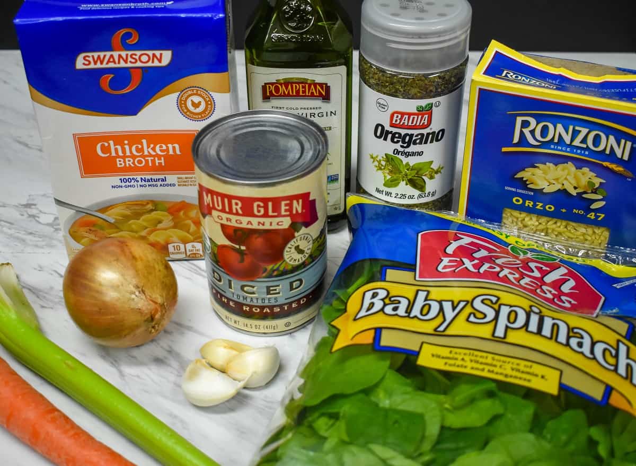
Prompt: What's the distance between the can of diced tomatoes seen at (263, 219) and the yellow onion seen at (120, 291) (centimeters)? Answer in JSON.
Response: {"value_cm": 9.0}

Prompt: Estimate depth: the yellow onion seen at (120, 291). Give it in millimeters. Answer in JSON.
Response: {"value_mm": 651}

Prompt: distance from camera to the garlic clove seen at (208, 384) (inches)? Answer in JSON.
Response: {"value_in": 25.4}

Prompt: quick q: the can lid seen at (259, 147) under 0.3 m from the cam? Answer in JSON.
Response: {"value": false}

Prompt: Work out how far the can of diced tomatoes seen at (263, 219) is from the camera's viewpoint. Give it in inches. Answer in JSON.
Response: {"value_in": 25.1}

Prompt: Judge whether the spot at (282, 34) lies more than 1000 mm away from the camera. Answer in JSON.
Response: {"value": false}

